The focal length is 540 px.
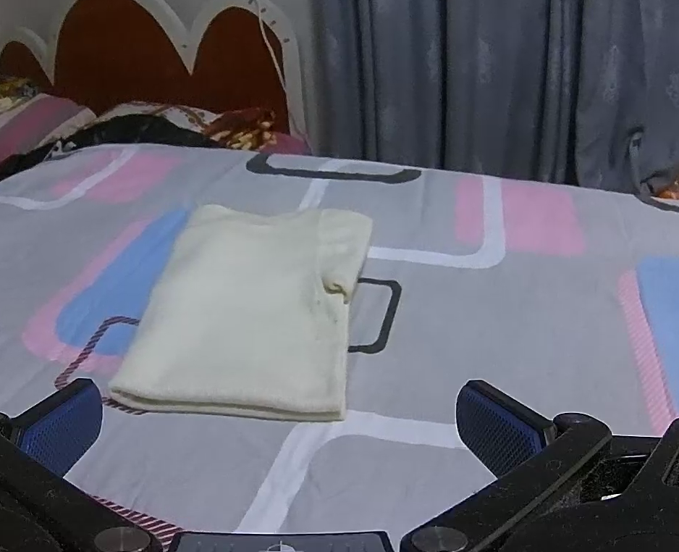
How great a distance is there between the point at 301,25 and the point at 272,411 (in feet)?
4.69

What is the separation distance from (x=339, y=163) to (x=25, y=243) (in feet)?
1.46

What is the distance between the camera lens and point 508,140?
149.0 cm

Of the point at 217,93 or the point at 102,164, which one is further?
the point at 217,93

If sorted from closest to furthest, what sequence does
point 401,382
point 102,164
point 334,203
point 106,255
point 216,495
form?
point 216,495 < point 401,382 < point 106,255 < point 334,203 < point 102,164

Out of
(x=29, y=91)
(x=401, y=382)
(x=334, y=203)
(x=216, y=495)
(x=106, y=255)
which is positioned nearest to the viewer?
(x=216, y=495)

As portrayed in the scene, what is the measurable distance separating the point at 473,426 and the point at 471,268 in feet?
1.39

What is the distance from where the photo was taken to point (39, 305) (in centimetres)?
49.3

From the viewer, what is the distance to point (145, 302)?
501mm

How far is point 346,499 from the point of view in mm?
326

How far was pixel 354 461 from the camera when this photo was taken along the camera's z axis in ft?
1.15

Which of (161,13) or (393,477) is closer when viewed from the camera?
(393,477)

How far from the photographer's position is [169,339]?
1.366 feet

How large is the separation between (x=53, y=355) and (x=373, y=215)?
38.4 cm

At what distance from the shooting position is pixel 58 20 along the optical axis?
166.4 cm

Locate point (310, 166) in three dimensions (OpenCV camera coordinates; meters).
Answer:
(-0.040, -0.157, 0.760)

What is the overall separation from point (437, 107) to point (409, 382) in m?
1.21

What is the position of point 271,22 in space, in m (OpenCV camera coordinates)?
(-0.194, -0.771, 1.503)

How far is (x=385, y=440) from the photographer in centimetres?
36.5

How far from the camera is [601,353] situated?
41.6 cm

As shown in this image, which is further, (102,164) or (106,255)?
(102,164)

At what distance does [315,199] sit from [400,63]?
2.985 ft

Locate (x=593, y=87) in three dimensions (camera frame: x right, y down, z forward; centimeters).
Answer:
(69.7, -49.5, 127.5)
